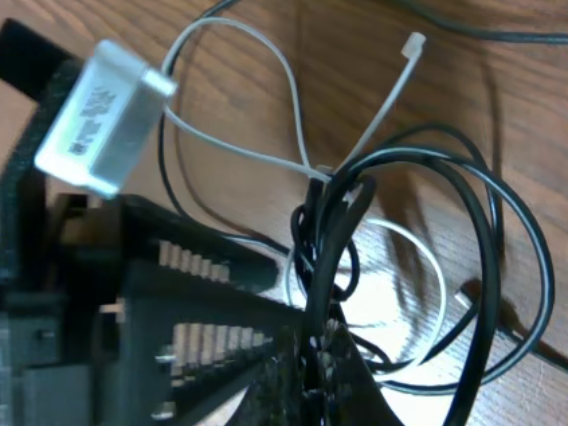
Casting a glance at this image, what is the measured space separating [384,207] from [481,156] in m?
0.063

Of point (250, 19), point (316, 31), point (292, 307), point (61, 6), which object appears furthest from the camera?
point (61, 6)

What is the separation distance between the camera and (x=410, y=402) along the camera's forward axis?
269 millimetres

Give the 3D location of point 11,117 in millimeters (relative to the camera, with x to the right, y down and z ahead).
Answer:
(-284, -100, 466)

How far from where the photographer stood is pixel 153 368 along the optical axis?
0.133 m

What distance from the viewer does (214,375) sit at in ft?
0.500

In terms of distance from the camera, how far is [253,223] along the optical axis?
0.319 meters

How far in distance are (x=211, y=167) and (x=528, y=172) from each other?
8.45 inches

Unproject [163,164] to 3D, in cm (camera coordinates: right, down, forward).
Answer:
(-9.8, -3.9, 35.9)

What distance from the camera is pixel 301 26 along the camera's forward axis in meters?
0.284

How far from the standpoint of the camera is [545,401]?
0.751 feet

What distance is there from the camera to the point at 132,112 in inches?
5.13

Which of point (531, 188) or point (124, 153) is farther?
point (531, 188)

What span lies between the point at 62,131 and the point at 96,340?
0.062m

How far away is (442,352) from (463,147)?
0.399 feet

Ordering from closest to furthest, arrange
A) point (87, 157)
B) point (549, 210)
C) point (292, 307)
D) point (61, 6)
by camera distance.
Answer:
point (87, 157) → point (292, 307) → point (549, 210) → point (61, 6)

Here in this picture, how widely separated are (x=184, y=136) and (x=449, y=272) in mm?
220

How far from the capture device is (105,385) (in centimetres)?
13.0

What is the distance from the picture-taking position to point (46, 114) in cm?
12.4

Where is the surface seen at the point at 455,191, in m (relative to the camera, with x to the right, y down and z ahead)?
(0.098, -0.012, 0.244)

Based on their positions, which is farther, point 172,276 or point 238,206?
point 238,206

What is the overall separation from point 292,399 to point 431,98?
0.221 metres

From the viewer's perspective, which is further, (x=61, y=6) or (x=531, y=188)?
(x=61, y=6)
